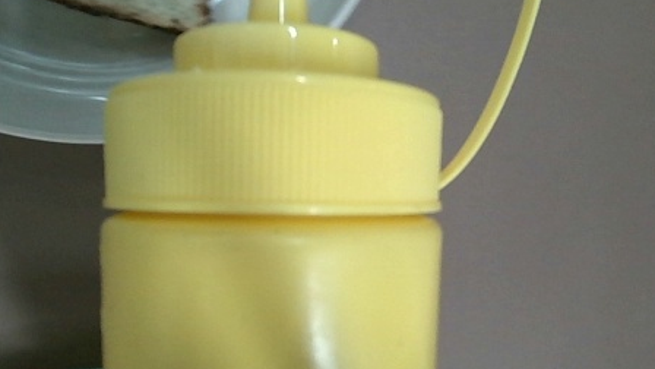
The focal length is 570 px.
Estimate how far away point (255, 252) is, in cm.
7.6
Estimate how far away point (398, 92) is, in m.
0.08
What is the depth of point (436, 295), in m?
0.10
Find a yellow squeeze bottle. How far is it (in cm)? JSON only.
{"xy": [271, 249], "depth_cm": 7.6}
